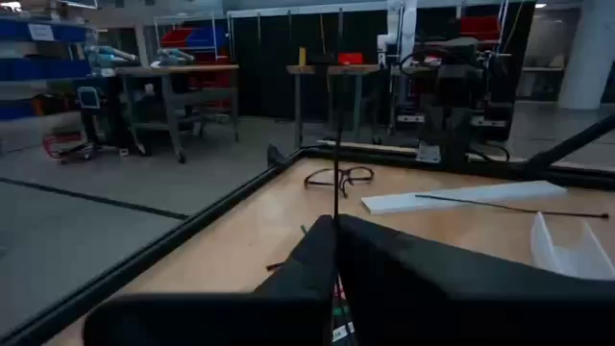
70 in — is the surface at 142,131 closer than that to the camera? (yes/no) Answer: No.
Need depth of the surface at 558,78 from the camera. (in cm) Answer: Depth: 428.6 cm.
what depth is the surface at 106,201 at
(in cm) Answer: Somewhere near 245.4 cm.
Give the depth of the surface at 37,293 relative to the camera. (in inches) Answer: Roughly 59.1 in from the viewpoint.
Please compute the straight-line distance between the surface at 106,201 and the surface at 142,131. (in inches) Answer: ~55.8 in
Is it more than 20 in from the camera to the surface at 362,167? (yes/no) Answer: Yes.
